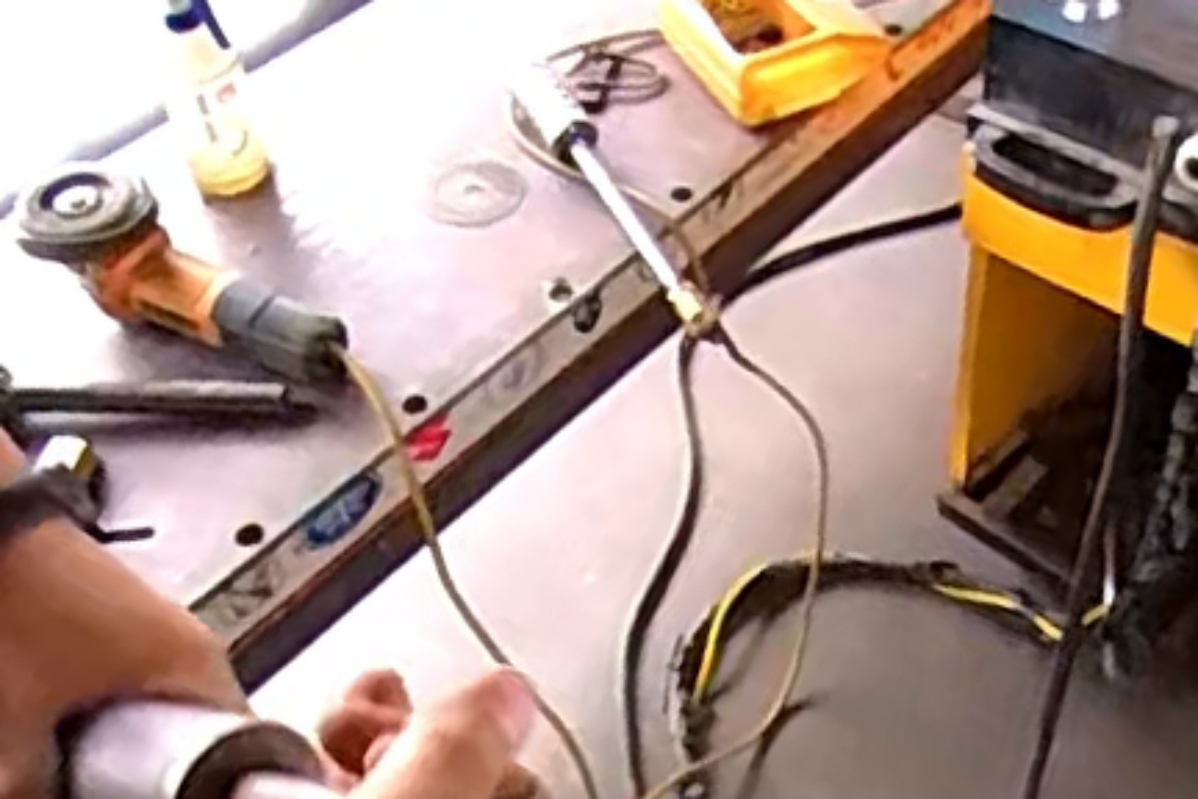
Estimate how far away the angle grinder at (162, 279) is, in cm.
122.1
